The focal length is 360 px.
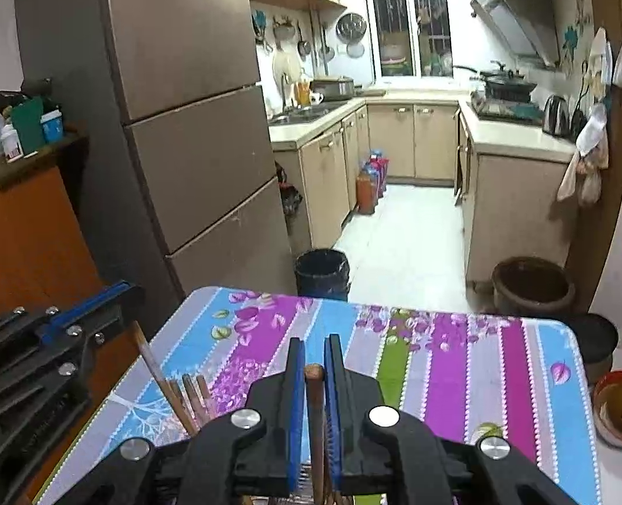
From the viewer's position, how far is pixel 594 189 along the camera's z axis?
1011 mm

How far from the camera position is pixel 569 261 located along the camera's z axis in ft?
4.573

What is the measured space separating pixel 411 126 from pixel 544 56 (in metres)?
1.415

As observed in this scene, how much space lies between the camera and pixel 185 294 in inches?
36.75

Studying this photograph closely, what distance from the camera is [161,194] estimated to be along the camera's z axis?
32.20 inches

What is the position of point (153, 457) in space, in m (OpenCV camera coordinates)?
(-0.035, 0.045, 0.064)

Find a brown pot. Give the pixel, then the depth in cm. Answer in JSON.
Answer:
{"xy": [534, 286], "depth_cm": 138.8}

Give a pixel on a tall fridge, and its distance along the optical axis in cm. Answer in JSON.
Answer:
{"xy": [185, 83], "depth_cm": 81.6}

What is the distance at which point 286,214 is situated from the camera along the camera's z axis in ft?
5.831

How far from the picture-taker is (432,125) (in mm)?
2694

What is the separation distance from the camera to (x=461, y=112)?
83.69 inches

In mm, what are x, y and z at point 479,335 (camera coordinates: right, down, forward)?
(287, 140, 547)

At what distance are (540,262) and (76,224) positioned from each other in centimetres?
180.6

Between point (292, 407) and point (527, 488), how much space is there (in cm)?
6.1

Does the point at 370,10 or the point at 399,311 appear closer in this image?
the point at 399,311

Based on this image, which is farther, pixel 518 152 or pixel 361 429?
pixel 518 152

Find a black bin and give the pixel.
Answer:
(322, 275)

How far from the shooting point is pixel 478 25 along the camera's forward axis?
7.995 feet

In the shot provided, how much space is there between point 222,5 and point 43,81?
577 millimetres

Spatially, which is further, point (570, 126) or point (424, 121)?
point (424, 121)
